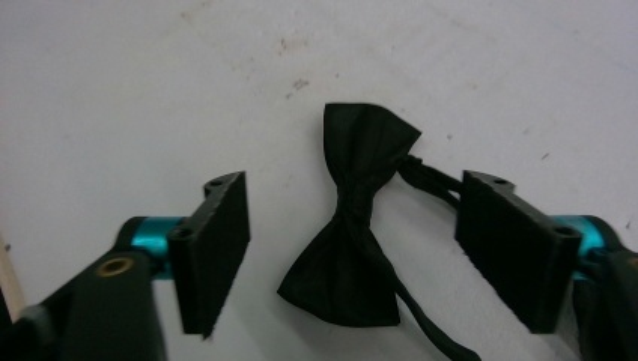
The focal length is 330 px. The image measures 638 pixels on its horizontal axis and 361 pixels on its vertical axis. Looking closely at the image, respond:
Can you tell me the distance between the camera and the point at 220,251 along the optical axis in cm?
7.8

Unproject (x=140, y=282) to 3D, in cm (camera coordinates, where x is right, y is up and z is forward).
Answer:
(-3.2, -1.8, 5.8)

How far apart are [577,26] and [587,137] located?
0.077 metres

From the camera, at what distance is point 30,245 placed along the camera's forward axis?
0.498ft

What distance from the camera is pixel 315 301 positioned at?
0.130m

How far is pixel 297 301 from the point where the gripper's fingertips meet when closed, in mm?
49

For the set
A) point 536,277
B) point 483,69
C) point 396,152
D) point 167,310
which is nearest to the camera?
point 536,277

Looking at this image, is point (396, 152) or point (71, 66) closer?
point (396, 152)

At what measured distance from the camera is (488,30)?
0.626 feet

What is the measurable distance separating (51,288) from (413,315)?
156mm

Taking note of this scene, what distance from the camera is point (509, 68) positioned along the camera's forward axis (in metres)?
0.179

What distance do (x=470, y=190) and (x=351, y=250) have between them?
57 mm

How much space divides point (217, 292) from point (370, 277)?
0.240ft

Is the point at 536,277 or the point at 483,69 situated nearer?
the point at 536,277

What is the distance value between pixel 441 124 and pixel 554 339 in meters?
0.103

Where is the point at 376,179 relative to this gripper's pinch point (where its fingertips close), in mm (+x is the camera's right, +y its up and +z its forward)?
(18, 7, 38)

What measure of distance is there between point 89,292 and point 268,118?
13.1 centimetres

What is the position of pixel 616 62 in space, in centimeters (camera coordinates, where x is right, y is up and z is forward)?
(16.1, 6.4, 17.6)

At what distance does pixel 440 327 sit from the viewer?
12.8 centimetres

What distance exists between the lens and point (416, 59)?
185mm

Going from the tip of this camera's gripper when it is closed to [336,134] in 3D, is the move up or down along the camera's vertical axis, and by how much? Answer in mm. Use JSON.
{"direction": "up", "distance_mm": 29}

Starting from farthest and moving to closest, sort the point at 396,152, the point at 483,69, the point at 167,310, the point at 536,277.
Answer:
the point at 483,69 > the point at 396,152 > the point at 167,310 > the point at 536,277

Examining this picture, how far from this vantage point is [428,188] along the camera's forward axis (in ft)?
0.495

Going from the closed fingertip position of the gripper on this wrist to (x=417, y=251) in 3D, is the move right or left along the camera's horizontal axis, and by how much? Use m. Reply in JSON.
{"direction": "right", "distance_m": 0.034}

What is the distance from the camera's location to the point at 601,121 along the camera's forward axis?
0.529 feet

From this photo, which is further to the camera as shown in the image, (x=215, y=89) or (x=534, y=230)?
(x=215, y=89)

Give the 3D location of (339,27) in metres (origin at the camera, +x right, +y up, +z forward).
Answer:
(0.013, 0.093, 0.199)
